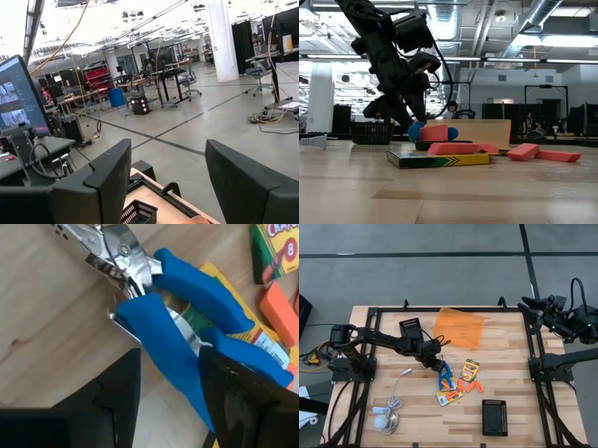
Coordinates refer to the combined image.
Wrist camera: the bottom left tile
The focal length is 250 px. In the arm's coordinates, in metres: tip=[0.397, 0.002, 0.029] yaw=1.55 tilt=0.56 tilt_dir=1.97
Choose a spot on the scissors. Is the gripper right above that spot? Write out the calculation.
Scissors: at (156, 305)
Going straight down, the gripper lands at: (166, 354)
Gap right in the picture ≈ -0.004 m
Gap up in the picture ≈ 0.023 m
Picture right, in the arm's axes = (cos(yaw), sin(yaw)) = (cos(1.55), sin(1.55)) = (0.021, 1.000)
Picture up, in the arm's axes = (-sin(yaw), cos(yaw)) = (-1.000, 0.021)
Move = gap right × picture right + gap up × picture up = -0.004 × (0.021, 1.000) + 0.023 × (-1.000, 0.021) = (-0.023, -0.004) m
Target = tip + move = (0.397, 0.002) + (-0.023, -0.004) = (0.374, -0.002) m
Length of the move = √((-0.023)² + (-0.004)²) = 0.023 m
Lined up (within 0.02 m)? 0.023 ≥ 0.02, so no
